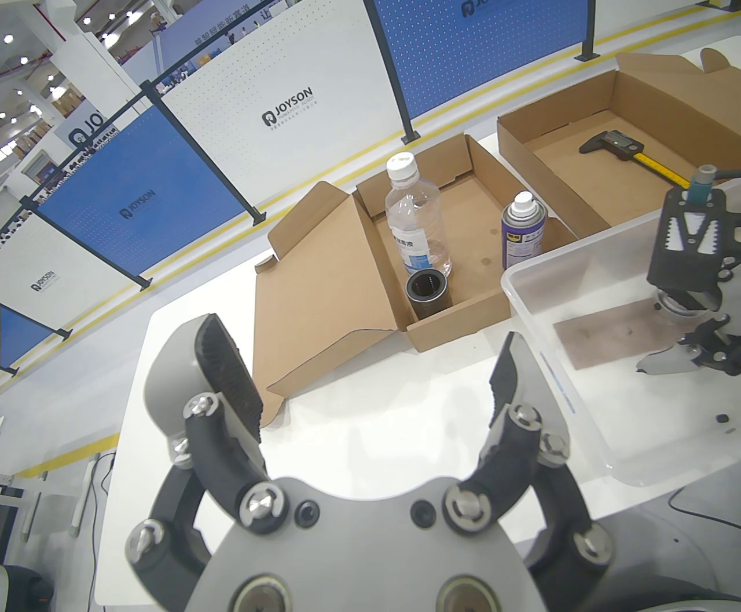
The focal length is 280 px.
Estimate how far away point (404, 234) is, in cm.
32.8
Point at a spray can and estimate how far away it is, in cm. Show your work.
Location: (523, 219)
Edge pixels: (502, 229), (543, 231)
Size in the image = sqrt((543 - 502)^2 + (231 - 229)^2) = 41 px
True size ≈ 4.4 cm
Depth = focal length * true size / size in the image = 280 * 4.4 / 41 = 30.0 cm
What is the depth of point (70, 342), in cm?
309.5
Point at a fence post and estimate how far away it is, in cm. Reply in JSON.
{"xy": [587, 54], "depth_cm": 183.7}
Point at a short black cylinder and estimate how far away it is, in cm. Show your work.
Location: (428, 294)
Edge pixels: (409, 299), (447, 283)
Size in the image = sqrt((447 - 409)^2 + (299 - 283)^2) = 41 px
True size ≈ 4.9 cm
Depth = focal length * true size / size in the image = 280 * 4.9 / 41 = 33.5 cm
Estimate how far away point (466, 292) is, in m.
0.384
